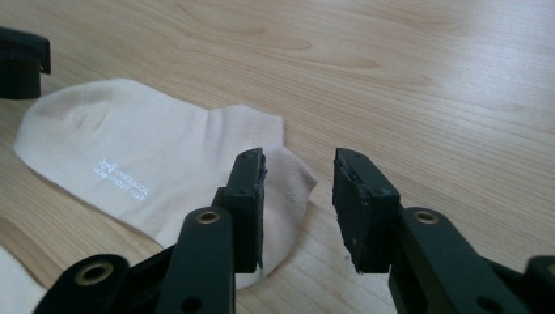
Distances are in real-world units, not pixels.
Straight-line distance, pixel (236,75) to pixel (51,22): 20 cm.
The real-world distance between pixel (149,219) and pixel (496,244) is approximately 16 cm.
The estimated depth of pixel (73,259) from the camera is 14 cm.
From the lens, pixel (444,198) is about 14 cm away.
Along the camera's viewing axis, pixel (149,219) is 15 cm out.
